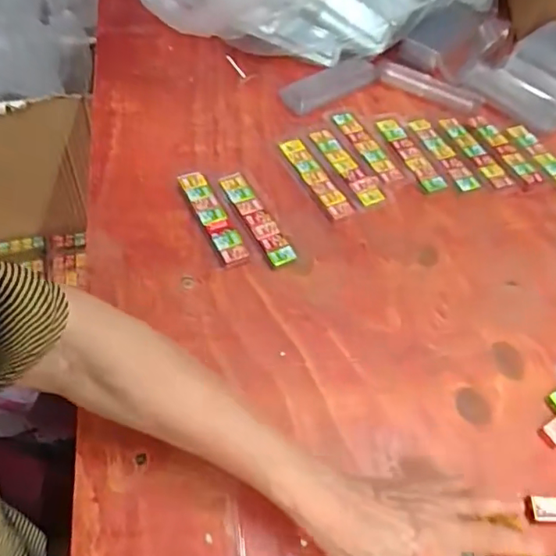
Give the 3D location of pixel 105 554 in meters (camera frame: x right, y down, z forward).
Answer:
(-0.115, 0.184, 0.354)

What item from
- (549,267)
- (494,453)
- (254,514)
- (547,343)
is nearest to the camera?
(254,514)

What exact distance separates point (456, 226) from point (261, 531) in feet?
1.155

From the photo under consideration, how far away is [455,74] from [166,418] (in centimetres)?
57.4

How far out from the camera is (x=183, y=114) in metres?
0.637

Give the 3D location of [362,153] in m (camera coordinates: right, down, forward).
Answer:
(0.095, -0.139, 0.593)

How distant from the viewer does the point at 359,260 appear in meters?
0.515

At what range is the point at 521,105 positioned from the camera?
0.664 meters

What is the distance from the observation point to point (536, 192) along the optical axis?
591 mm

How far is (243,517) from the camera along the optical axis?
1.224ft

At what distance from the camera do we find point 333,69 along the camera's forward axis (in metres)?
0.692

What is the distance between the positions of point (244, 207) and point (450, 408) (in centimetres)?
26.6

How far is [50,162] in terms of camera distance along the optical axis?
2.437ft

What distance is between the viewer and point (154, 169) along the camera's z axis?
1.859 ft

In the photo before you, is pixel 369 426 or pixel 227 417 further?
pixel 369 426

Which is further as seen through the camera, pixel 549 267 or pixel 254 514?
pixel 549 267

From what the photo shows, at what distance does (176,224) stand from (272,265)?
0.106 meters

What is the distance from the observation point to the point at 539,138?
2.135 feet

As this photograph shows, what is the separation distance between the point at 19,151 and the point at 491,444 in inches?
26.65

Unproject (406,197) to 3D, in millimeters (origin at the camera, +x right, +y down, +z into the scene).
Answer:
(136, -85, 562)

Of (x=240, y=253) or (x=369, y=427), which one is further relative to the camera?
(x=240, y=253)

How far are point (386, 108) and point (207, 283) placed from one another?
0.336 metres

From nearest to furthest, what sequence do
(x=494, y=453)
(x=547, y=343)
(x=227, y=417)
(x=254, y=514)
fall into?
1. (x=227, y=417)
2. (x=254, y=514)
3. (x=494, y=453)
4. (x=547, y=343)
